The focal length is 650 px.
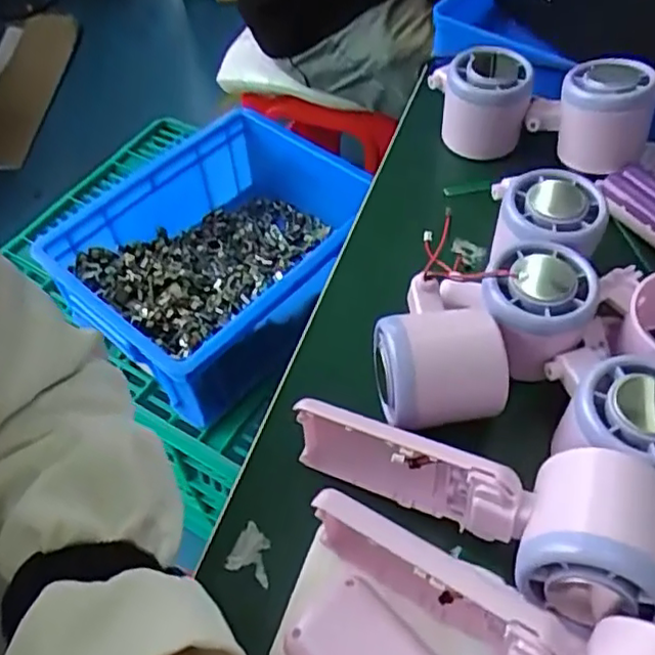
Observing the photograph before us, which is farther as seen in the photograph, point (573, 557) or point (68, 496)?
point (68, 496)

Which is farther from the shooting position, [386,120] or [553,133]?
[386,120]

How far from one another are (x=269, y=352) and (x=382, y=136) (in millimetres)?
399

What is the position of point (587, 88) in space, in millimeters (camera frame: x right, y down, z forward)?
(157, -144, 391)

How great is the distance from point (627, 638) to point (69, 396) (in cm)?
27.1

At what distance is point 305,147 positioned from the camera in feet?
2.556

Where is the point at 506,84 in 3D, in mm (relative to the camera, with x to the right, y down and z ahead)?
(110, -150, 402)

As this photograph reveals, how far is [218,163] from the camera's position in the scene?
83.2 cm

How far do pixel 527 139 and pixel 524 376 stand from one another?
0.175m

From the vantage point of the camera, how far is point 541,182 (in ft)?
1.163

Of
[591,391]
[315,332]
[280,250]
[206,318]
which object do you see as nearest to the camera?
[591,391]

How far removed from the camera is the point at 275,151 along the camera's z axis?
2.687ft

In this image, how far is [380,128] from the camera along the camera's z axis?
0.910 m

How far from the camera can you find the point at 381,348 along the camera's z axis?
318 millimetres

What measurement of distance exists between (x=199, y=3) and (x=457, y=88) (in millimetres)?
1563

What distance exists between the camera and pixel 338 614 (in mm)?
255

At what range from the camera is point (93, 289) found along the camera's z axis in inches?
27.29

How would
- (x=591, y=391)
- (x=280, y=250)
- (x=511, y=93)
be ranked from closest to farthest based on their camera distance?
(x=591, y=391) < (x=511, y=93) < (x=280, y=250)

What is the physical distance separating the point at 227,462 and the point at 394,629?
46.1 cm

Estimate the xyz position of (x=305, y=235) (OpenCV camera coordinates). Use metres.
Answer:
(-0.028, -0.117, 0.828)

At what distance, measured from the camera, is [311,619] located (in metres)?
0.254

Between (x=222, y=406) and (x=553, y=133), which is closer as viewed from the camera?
(x=553, y=133)

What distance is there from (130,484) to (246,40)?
83.3 cm
